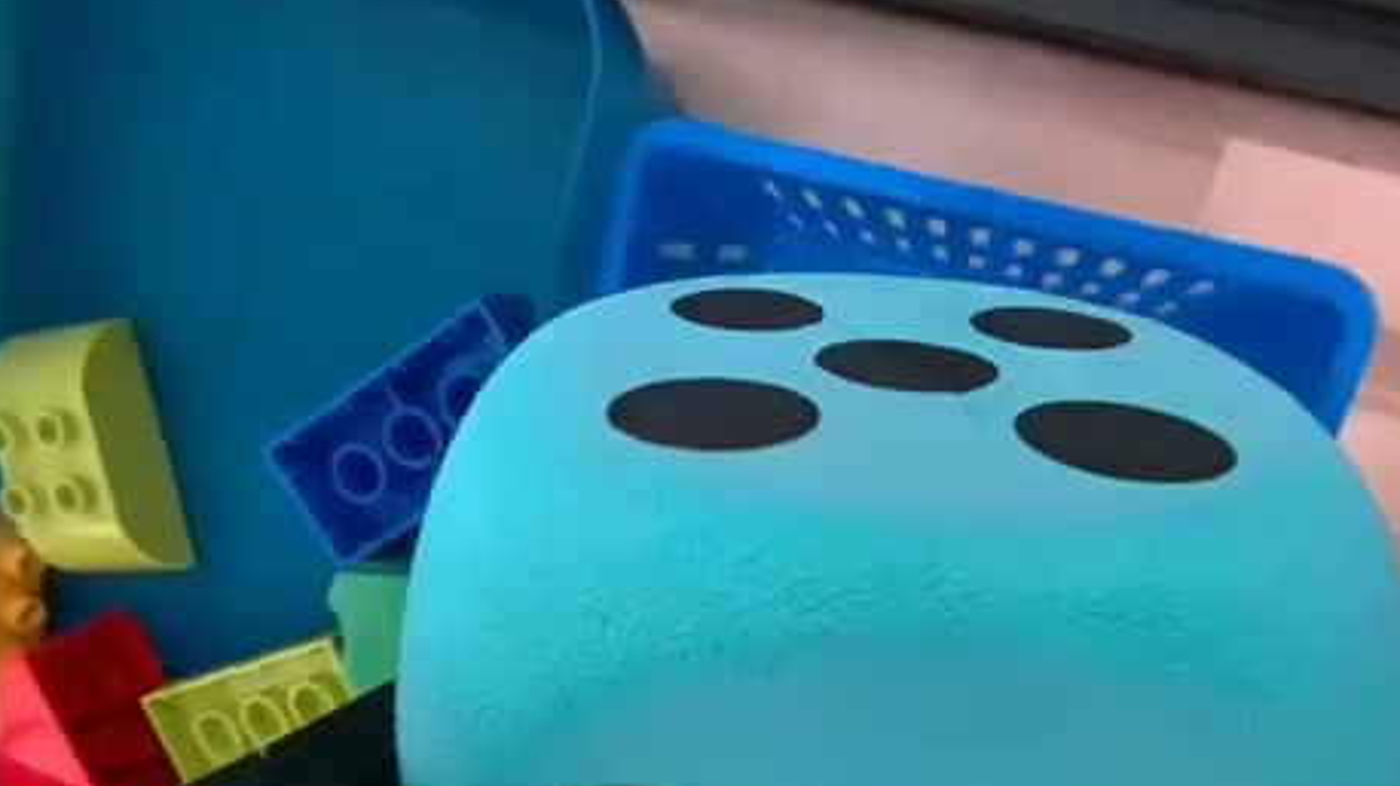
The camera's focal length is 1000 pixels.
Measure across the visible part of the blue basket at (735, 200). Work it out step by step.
Real size ~ 11.1 cm
Edges: (617, 200), (1371, 343)
Size in pixels = sqrt((1371 - 617)**2 + (343 - 200)**2) = 767 px
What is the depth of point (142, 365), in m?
0.24
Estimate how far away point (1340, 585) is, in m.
0.07
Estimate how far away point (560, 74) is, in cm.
20.5
